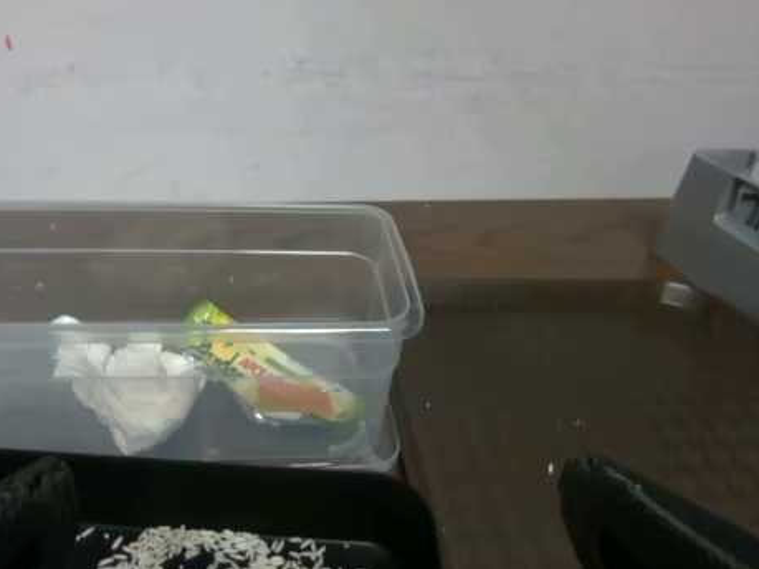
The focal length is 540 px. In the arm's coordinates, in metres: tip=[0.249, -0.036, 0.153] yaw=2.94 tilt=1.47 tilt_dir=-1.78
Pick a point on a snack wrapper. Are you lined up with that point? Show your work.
Snack wrapper: pixel (285, 391)
Spot straight below the gripper: below the image
Offset right in the image ≈ -0.009 m
Offset up in the image ≈ 0.137 m
Image right, in the arm's axes = (cos(yaw), sin(yaw)) = (cos(2.94), sin(2.94)) = (-0.980, 0.200)
Image up, in the arm's axes = (-sin(yaw), cos(yaw)) = (-0.200, -0.980)
Move = offset right × image right + offset up × image up = -0.009 × (-0.980, 0.200) + 0.137 × (-0.200, -0.980) = (-0.019, -0.136) m
Goal = tip + move = (0.249, -0.036) + (-0.019, -0.136) = (0.230, -0.172) m
Length of the move = √((-0.019)² + (-0.136)²) = 0.137 m
Lined up (within 0.02 m)? 0.137 ≥ 0.02, so no
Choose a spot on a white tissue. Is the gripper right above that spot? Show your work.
White tissue: pixel (138, 384)
Spot straight below the gripper: below the image
Offset right in the image ≈ -0.079 m
Offset up in the image ≈ 0.133 m
Image right, in the arm's axes = (cos(yaw), sin(yaw)) = (cos(2.94), sin(2.94)) = (-0.980, 0.200)
Image up, in the arm's axes = (-sin(yaw), cos(yaw)) = (-0.200, -0.980)
Move = offset right × image right + offset up × image up = -0.079 × (-0.980, 0.200) + 0.133 × (-0.200, -0.980) = (0.051, -0.146) m
Goal = tip + move = (0.249, -0.036) + (0.051, -0.146) = (0.300, -0.182) m
Length of the move = √(0.051² + (-0.146)²) = 0.155 m
Lined up (within 0.02 m)? 0.155 ≥ 0.02, so no
